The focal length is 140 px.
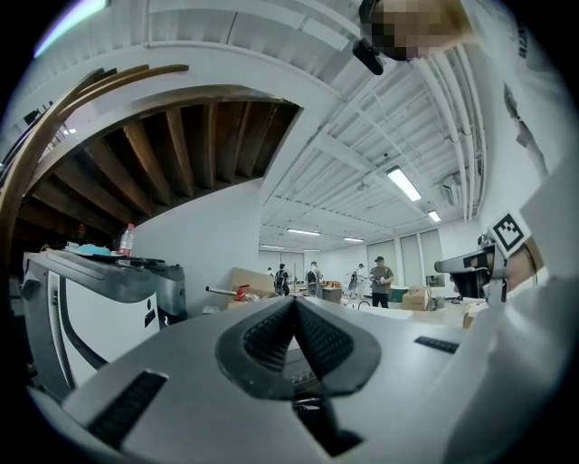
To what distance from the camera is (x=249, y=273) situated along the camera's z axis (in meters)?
1.683

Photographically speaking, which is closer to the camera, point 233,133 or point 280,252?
point 233,133

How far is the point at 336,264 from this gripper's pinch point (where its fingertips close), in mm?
6219

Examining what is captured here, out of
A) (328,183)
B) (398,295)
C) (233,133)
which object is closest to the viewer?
(233,133)

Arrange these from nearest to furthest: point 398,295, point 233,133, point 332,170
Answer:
point 233,133 → point 332,170 → point 398,295

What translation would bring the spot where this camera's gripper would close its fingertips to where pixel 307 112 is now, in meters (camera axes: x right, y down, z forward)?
(0.133, -1.053, 0.834)

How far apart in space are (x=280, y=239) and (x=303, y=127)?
4051mm

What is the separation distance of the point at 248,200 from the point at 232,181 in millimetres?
358

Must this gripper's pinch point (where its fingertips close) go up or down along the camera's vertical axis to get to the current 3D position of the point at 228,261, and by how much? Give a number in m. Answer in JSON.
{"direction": "down", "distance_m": 0.339}

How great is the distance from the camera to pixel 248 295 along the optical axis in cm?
109.0

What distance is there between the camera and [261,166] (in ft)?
6.047

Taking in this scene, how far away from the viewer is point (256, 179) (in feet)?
6.629

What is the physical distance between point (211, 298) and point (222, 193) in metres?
1.348

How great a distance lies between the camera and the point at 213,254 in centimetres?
153.0

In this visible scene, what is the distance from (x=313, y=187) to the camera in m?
2.464

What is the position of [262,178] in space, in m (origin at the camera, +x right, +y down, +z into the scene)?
(-0.427, -0.797, 2.014)

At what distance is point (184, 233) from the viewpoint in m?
1.384

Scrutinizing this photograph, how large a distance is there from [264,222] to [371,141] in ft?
11.285

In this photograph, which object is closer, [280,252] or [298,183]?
[298,183]

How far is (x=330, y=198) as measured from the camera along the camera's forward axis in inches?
111.58

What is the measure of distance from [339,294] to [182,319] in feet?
14.406

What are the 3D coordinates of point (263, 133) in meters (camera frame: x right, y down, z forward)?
(-0.265, -0.959, 1.176)

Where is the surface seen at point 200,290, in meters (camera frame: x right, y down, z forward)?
(-1.043, 0.695, 1.343)

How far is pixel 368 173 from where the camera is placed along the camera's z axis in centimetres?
170.4

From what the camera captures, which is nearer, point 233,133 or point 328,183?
point 233,133

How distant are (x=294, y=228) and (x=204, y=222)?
2.891m

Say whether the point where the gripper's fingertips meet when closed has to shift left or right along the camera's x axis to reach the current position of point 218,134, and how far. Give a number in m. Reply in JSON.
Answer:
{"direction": "left", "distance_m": 0.649}
